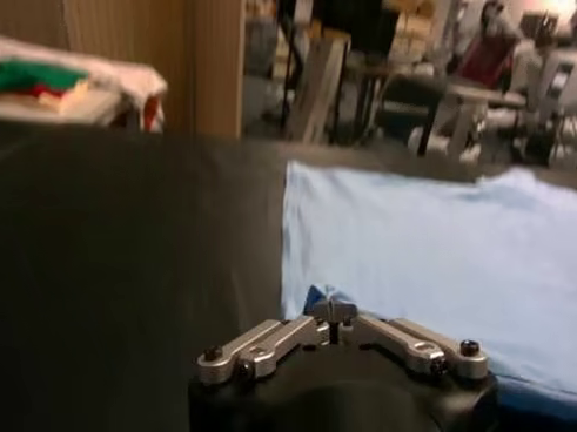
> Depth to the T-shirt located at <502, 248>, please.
Estimated at 16.9 inches.
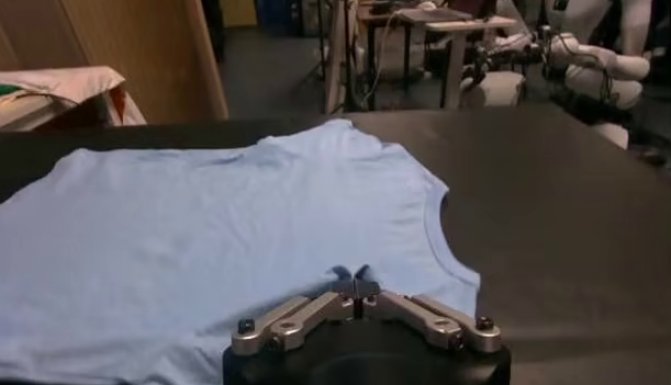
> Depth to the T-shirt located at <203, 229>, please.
Estimated at 16.0 inches.
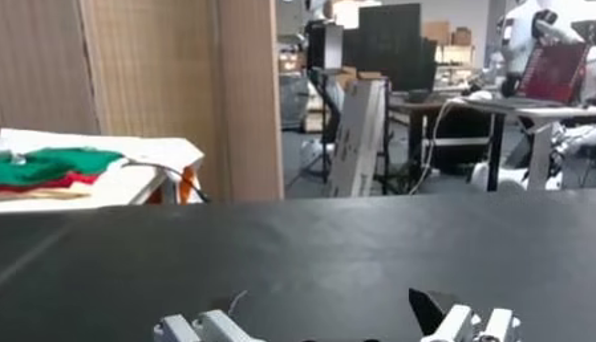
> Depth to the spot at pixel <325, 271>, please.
Estimated at 15.8 inches.
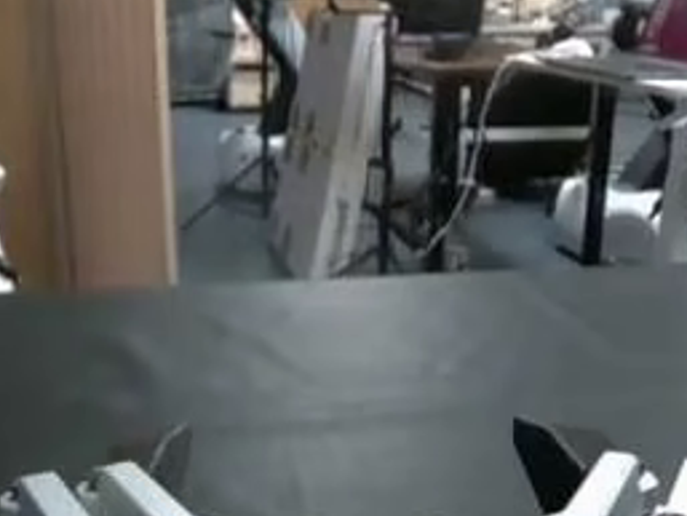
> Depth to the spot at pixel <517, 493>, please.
Estimated at 14.8 inches.
